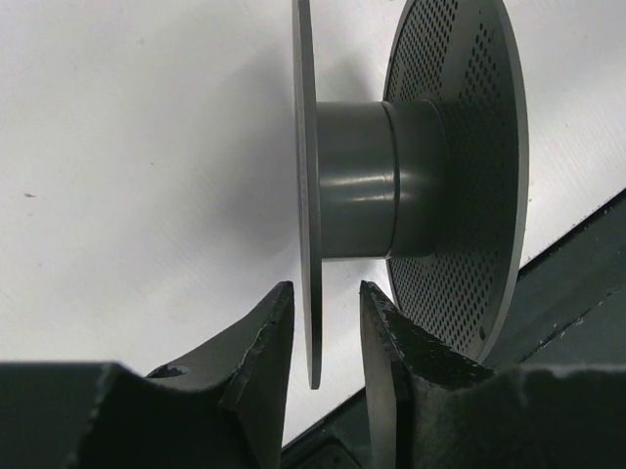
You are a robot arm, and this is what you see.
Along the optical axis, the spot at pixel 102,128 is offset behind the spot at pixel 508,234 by 16.7 centimeters.
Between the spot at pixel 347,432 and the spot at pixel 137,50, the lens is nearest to the spot at pixel 137,50.
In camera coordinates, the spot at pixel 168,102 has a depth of 30.2 centimeters.
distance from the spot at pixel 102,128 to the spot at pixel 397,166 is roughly 22.6 centimeters
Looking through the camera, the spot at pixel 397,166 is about 17.7 centimeters away.
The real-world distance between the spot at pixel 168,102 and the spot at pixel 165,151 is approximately 3.4 centimeters.
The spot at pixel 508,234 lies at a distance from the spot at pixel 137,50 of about 27.4 centimeters.
